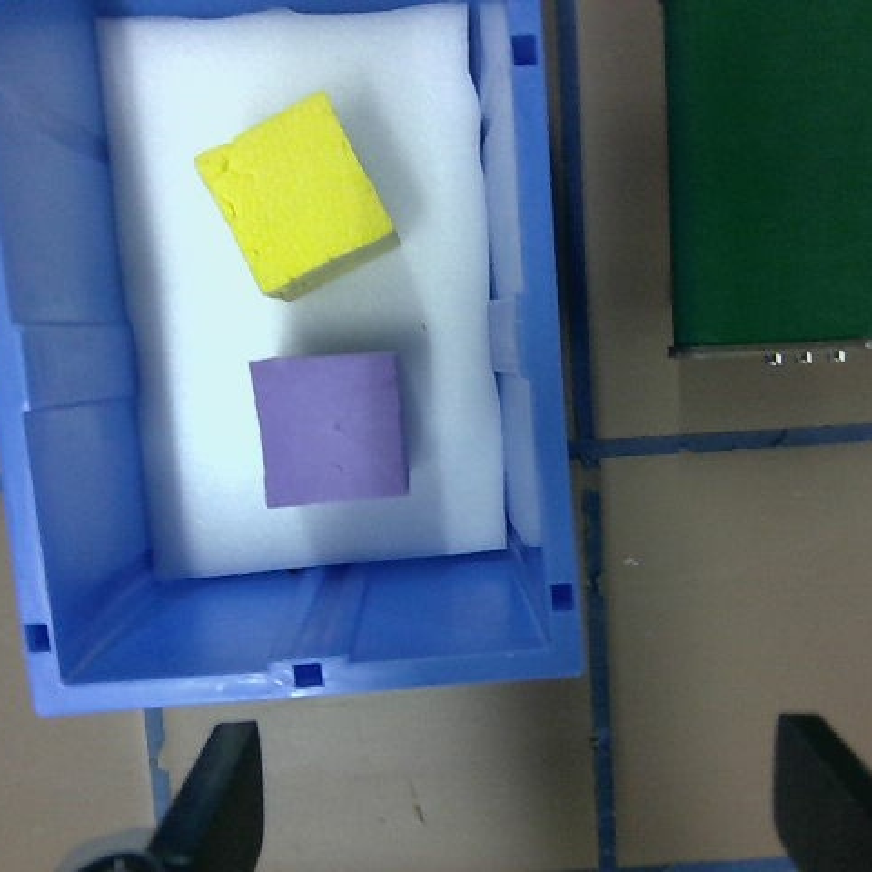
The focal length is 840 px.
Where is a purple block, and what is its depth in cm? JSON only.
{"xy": [329, 409], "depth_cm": 34.3}
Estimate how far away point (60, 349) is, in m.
0.323
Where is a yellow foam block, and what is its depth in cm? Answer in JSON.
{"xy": [289, 186], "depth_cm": 33.4}
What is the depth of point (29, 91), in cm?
31.8
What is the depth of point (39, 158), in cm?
32.4
